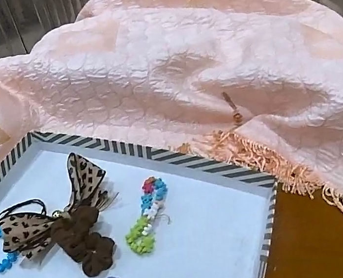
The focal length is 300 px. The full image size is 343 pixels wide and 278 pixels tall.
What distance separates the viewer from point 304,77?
0.32 m

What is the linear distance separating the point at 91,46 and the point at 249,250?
33.4 cm

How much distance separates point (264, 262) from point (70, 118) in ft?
1.13

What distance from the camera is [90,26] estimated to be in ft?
1.63

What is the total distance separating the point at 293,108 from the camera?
356 millimetres

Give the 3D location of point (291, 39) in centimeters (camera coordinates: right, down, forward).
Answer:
(17.0, -14.6, 38.3)

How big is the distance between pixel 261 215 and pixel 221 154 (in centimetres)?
9.9

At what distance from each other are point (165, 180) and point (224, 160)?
0.08 metres

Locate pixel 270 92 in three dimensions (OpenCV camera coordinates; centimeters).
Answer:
(12.3, -6.3, 36.2)

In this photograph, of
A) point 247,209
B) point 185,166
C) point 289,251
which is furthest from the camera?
point 185,166

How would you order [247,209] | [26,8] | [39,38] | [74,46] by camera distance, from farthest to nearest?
[39,38] > [26,8] > [74,46] > [247,209]

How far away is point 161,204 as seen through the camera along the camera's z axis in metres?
0.33

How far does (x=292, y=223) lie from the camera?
310 millimetres

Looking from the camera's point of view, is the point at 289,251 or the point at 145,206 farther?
the point at 145,206

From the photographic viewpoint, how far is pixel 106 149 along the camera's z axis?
37.3cm

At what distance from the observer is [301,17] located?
0.46m

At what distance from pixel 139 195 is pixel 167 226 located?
0.05 metres

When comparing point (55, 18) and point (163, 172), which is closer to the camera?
point (163, 172)

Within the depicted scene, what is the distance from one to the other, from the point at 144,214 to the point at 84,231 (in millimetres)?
64

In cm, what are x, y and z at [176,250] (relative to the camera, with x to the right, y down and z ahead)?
(0.7, 10.9, 28.3)

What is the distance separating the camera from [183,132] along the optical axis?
0.43 meters

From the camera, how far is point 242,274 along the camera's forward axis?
0.856 feet
